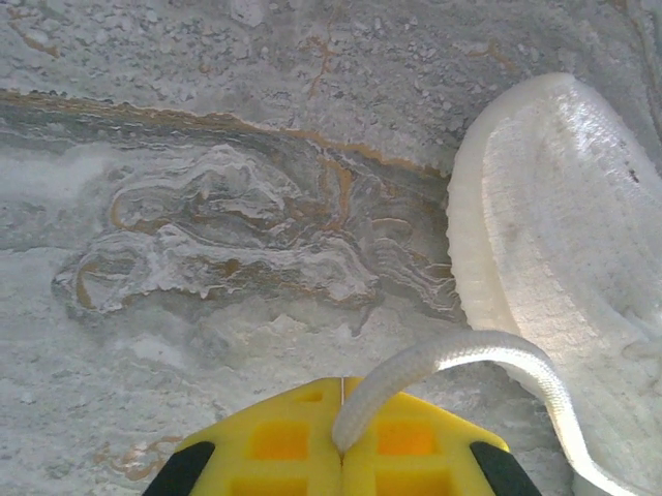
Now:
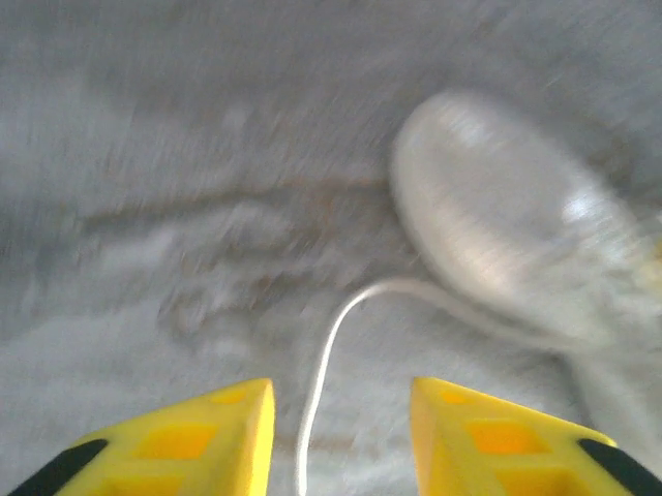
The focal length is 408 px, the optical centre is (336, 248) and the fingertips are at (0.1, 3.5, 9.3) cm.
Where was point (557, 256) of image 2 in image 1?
[642, 353]
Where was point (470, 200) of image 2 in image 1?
[551, 243]
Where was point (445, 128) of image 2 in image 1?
[561, 122]
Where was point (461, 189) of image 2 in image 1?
[545, 223]
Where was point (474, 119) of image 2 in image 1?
[599, 123]
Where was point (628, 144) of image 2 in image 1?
out of view
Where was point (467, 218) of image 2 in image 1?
[541, 267]
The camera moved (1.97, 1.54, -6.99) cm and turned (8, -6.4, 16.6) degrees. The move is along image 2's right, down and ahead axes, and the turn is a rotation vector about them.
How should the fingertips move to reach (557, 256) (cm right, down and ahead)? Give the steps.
Match in image 1: (642, 353)
Lens distortion: small
With the camera's turn undone = (642, 353) rotated by (-8, 6.4, -16.6) degrees = (761, 316)
Shift in x = 761 − 557 = 204 px
Pixels from centre = 761 − 336 = 425 px
Depth = (focal length × move right − pixels from centre × move ahead) ÷ shift = (408 × 1.97 − 425 × (-6.99)) ÷ 204 = (803.76 − (-2970.75)) ÷ 204 = 3774.51 ÷ 204 = 18.5 cm
Right of the camera = (x − centre x) × depth ÷ focal length = (557 − 336) × 18.5 ÷ 408 = 10.0 cm
Down from the camera = (y − centre y) × depth ÷ focal length = (256 − 248) × 18.5 ÷ 408 = 0.4 cm
Offset = (right, down, depth) − fingertips = (10.0, 0.4, 18.5) − (0.1, 3.5, 9.3) = (9.9, -3.1, 9.2) cm
Would closing now pinch that exact spot? no
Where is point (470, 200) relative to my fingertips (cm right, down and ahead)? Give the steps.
Match in image 1: (551, 243)
Lens distortion: small
With the camera's turn undone = (551, 243) rotated by (-8, 6.4, -16.6) degrees = (609, 229)
Shift in x = 609 − 470 = 139 px
Pixels from centre = 609 − 336 = 273 px
Depth = (focal length × move right − pixels from centre × move ahead) ÷ shift = (408 × 1.97 − 273 × (-6.99)) ÷ 139 = (803.76 − (-1908.27)) ÷ 139 = 2712.03 ÷ 139 = 19.5 cm
Right of the camera = (x − centre x) × depth ÷ focal length = (470 − 336) × 19.5 ÷ 408 = 6.4 cm
Down from the camera = (y − centre y) × depth ÷ focal length = (200 − 248) × 19.5 ÷ 408 = -2.3 cm
Offset = (right, down, depth) − fingertips = (6.4, -2.3, 19.5) − (0.1, 3.5, 9.3) = (6.3, -5.8, 10.2) cm
Would closing now pinch that exact spot? no
